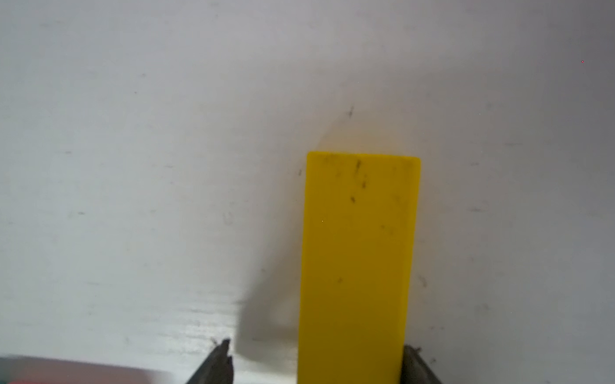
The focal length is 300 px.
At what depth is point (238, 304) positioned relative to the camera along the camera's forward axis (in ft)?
0.335

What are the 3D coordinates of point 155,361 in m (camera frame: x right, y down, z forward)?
(-0.055, 0.058, 0.106)

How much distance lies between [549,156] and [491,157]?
0.016 metres

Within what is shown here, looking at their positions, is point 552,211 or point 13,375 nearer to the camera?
point 552,211

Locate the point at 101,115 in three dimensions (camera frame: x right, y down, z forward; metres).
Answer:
(-0.067, -0.023, 0.096)

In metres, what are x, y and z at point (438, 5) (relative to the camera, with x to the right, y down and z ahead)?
(0.038, -0.050, 0.086)

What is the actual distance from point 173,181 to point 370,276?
6.8 cm

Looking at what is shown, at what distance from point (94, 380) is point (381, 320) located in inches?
4.27

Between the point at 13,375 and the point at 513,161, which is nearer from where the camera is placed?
the point at 513,161

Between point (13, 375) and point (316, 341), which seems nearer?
point (316, 341)

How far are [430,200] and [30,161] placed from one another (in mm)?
134

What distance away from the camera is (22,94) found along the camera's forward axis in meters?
0.098

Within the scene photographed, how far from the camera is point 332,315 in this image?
0.283 feet

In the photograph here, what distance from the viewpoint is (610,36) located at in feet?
0.273

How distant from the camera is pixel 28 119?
98 millimetres

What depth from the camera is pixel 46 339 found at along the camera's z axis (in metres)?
0.108

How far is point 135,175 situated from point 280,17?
0.066 m

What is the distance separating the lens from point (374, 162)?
0.257 feet

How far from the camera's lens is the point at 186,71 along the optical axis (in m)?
0.092

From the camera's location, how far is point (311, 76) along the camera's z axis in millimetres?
89

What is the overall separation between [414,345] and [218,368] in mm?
64
